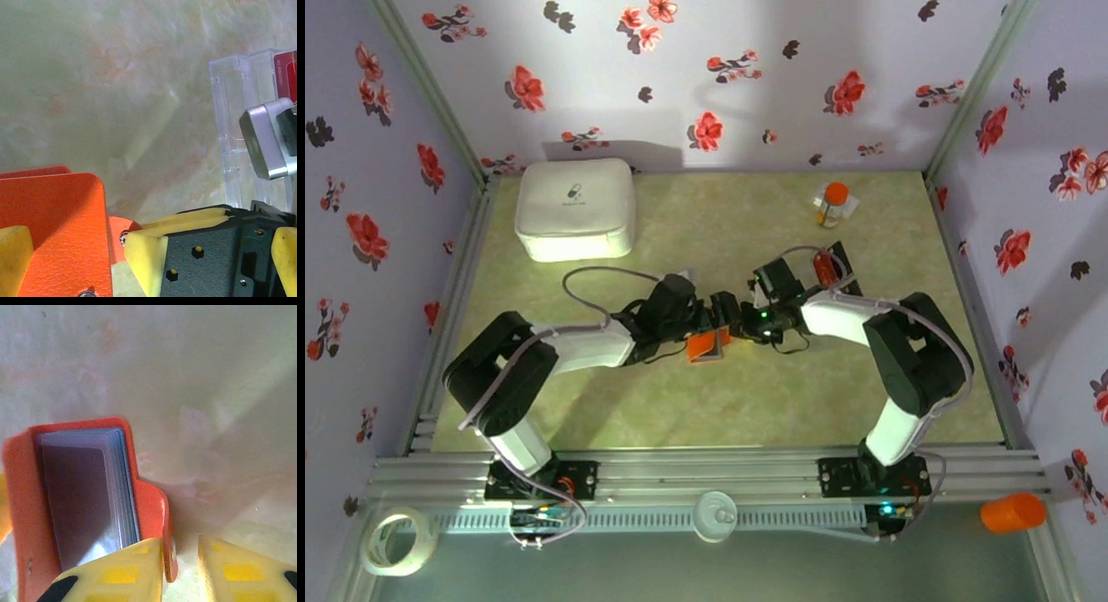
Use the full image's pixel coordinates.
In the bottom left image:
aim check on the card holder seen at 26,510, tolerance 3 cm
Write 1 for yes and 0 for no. 0
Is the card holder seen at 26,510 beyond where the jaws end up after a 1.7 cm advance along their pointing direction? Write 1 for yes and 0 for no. 1
